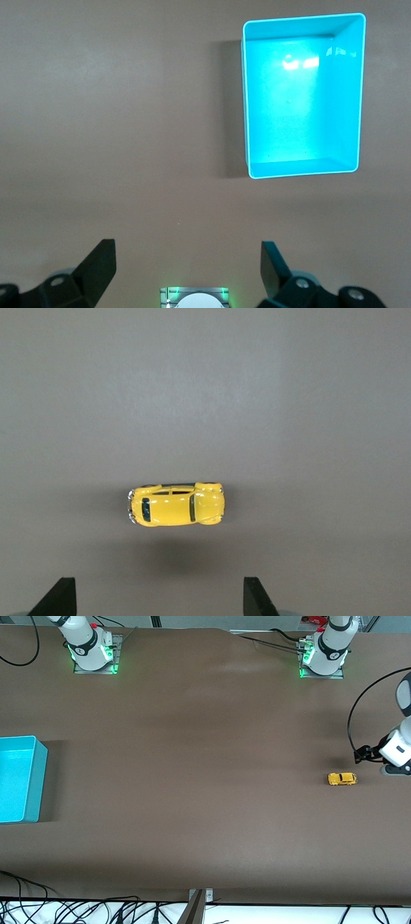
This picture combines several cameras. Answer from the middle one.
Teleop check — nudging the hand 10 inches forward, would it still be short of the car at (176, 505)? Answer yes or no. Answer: no
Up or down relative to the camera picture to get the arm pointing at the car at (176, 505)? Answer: up
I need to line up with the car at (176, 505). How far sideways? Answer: right: 0.3 inches
